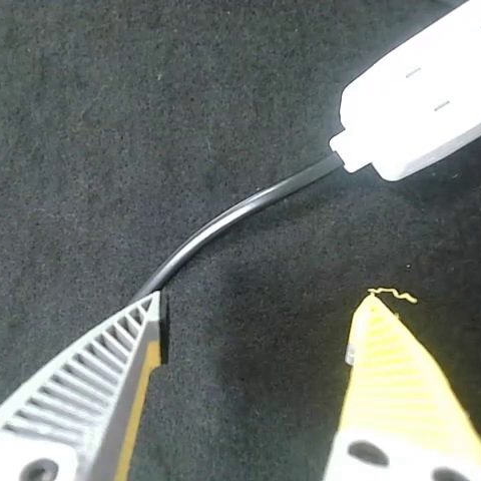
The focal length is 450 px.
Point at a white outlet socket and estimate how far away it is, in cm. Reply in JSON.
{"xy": [428, 99], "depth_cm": 11.7}
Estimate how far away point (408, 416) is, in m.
0.079
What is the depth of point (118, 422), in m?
0.087
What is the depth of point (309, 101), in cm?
14.7
